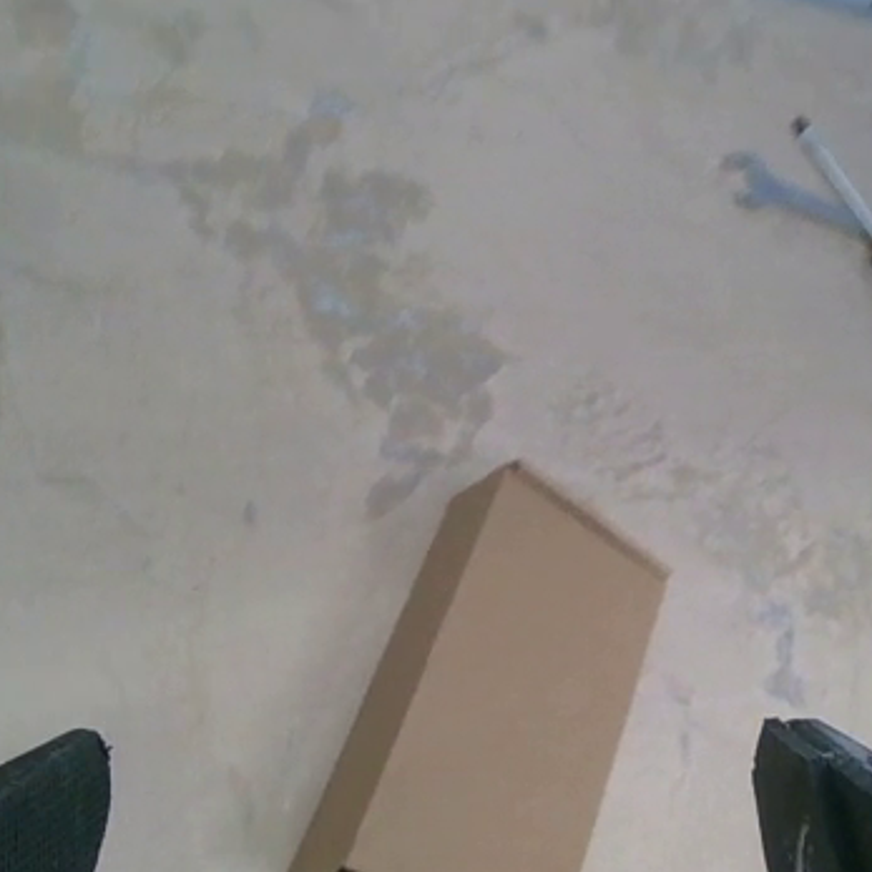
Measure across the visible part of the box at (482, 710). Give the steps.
Real size ≈ 9.9 cm
Edges: (378, 666), (609, 765)
Size in the image = √((609 − 378)² + (765 − 666)²) = 251 px
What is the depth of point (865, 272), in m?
0.72
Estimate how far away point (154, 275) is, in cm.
43.4
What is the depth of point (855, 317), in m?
0.70
